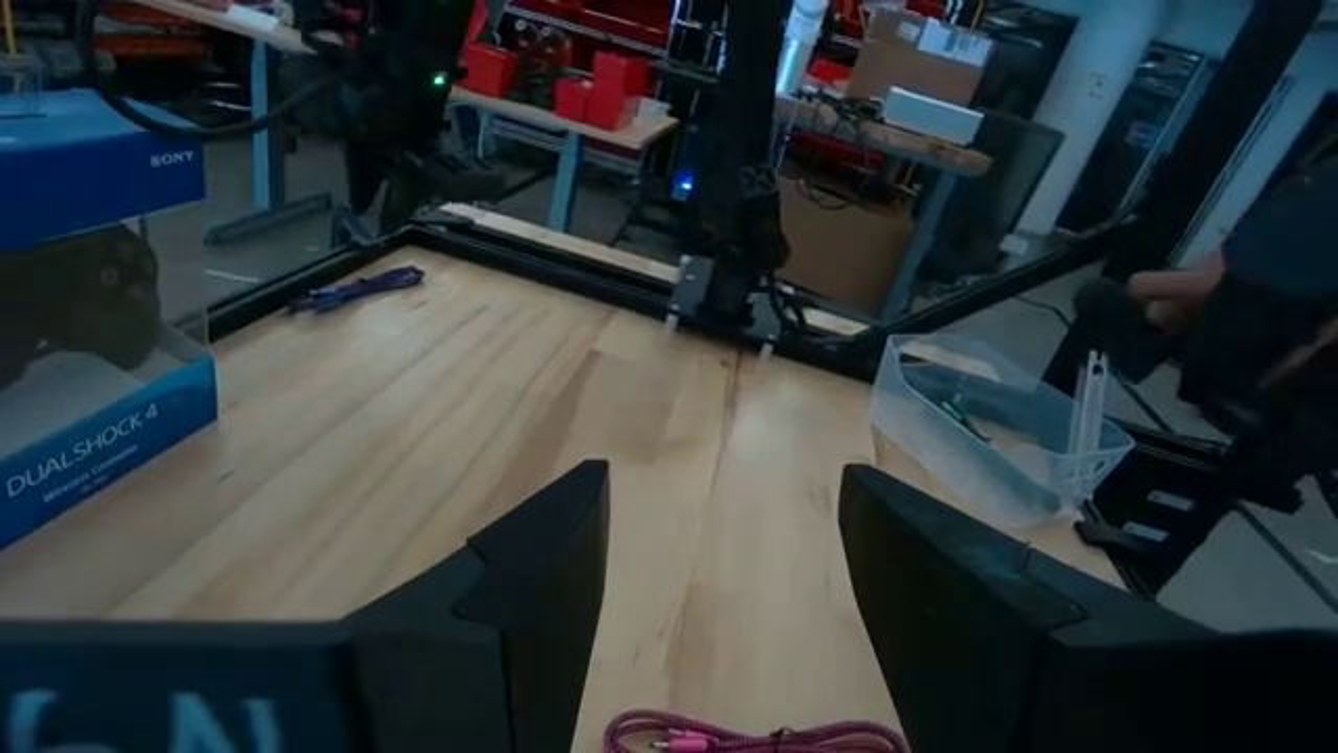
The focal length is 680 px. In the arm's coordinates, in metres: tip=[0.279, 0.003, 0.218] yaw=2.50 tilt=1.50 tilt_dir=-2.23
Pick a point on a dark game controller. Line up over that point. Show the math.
Dark game controller: at (80, 306)
Spot straight below the gripper: below the image
Gap right in the image: about -0.274 m
Gap up in the image: about 0.211 m
Image right, in the arm's axes = (cos(yaw), sin(yaw)) = (cos(2.50), sin(2.50)) = (-0.801, 0.598)
Image up, in the arm's axes = (-sin(yaw), cos(yaw)) = (-0.598, -0.801)
Move = gap right * image right + gap up * image up = -0.274 * (-0.801, 0.598) + 0.211 * (-0.598, -0.801) = (0.093, -0.333) m
New position = tip + move = (0.279, 0.003) + (0.093, -0.333) = (0.372, -0.330) m
Length of the move = sqrt(0.093^2 + (-0.333)^2) = 0.346 m
Lined up already (within 0.02 m)? 0.346 >= 0.02, so no
